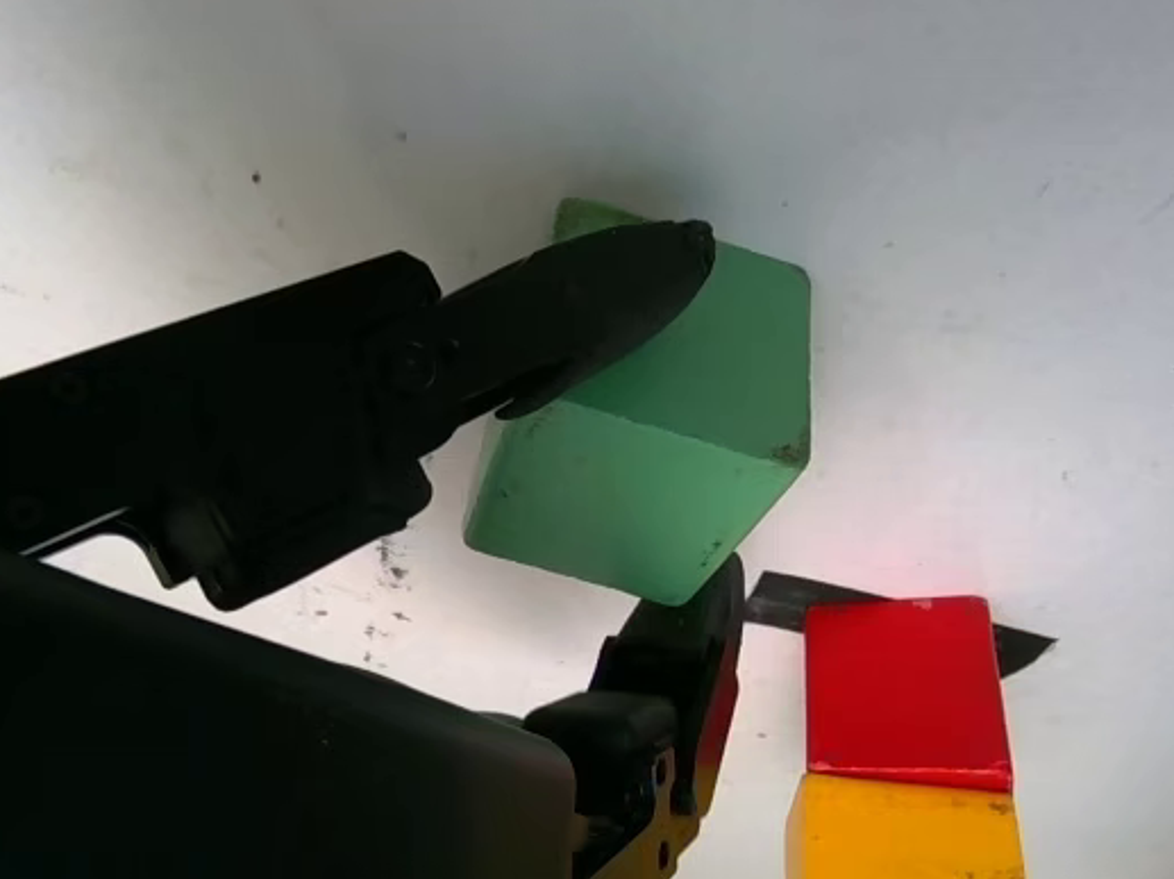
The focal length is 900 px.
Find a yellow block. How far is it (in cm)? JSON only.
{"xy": [904, 875], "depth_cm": 20.8}
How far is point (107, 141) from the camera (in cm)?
17.0
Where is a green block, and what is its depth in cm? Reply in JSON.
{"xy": [639, 480], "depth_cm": 13.8}
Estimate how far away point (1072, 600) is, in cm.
23.1
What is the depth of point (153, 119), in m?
0.16
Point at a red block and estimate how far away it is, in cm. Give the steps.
Location: (904, 700)
Edges: (905, 601), (910, 783)
Size in the image = sqrt((910 - 905)**2 + (783 - 601)**2) = 182 px
Real size ~ 4.9 cm
Distance from the camera = focal length * real size / size in the image = 900 * 4.9 / 182 = 24.2 cm
